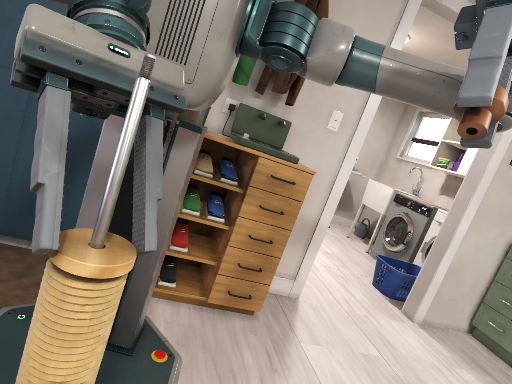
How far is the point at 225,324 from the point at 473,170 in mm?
2083

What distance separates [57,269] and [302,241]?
204.2cm

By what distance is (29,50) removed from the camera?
23.3cm

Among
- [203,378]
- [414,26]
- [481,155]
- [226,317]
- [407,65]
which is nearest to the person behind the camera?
[407,65]

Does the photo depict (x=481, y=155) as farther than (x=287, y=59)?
Yes

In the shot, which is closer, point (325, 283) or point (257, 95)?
point (257, 95)

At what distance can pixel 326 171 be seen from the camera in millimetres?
2123

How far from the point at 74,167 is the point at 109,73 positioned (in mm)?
1722

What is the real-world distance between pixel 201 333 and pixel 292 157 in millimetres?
945

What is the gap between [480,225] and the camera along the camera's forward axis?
8.299 feet

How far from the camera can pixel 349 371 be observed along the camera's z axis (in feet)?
5.633

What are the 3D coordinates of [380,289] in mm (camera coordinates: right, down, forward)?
(1105, 866, 3013)

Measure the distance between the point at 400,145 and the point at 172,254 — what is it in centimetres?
439.8

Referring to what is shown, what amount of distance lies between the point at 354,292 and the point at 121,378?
7.433ft

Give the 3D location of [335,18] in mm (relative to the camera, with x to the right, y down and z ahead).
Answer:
(443, -966, 1890)

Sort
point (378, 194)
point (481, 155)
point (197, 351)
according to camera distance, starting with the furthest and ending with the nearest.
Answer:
point (378, 194) > point (481, 155) > point (197, 351)

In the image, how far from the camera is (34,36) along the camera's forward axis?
23.8 centimetres

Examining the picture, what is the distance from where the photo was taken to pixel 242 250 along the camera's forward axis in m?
1.716

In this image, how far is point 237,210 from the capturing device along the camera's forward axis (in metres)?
1.675

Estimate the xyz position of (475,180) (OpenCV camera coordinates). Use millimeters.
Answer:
(1586, -83, 2452)

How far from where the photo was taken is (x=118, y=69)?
27.8cm

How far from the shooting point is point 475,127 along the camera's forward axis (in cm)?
28.4

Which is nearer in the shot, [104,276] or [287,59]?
[104,276]
